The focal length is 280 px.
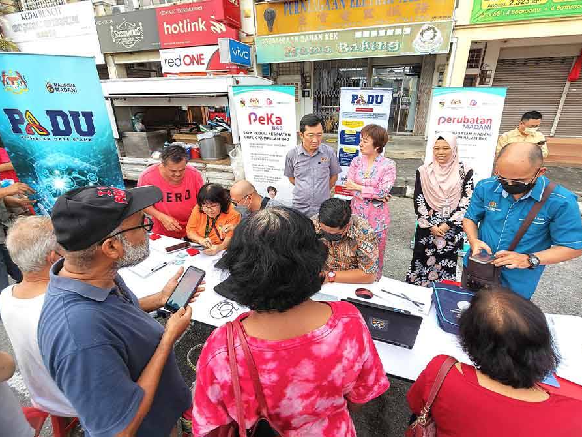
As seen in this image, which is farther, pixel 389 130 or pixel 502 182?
pixel 389 130

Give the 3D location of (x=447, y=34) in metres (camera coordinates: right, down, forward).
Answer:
(3.78, -4.43, 6.59)

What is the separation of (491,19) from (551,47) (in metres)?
3.32

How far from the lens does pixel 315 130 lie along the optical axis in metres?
3.30

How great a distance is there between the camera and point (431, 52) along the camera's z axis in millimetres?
6833

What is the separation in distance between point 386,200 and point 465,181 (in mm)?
826

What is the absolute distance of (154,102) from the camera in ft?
18.9

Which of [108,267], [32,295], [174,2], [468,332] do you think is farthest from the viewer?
[174,2]

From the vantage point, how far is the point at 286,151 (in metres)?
4.61

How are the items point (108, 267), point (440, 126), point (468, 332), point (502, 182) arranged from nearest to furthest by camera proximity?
point (468, 332) → point (108, 267) → point (502, 182) → point (440, 126)

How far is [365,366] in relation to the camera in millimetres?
1010

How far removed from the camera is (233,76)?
4913mm

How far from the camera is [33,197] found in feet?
11.6

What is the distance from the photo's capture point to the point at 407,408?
213 cm

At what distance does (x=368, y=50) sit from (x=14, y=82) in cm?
718

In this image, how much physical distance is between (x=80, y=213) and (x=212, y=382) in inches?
30.8

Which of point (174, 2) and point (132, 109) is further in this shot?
point (174, 2)

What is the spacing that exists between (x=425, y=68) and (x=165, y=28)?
821 cm

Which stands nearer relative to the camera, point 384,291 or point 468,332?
point 468,332

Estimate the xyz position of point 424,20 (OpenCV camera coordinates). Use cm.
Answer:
(329, -485, 674)

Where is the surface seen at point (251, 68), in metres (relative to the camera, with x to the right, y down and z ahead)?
(-1.27, -4.89, 9.22)

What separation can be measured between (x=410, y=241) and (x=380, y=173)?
186 centimetres

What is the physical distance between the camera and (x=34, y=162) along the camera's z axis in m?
3.38
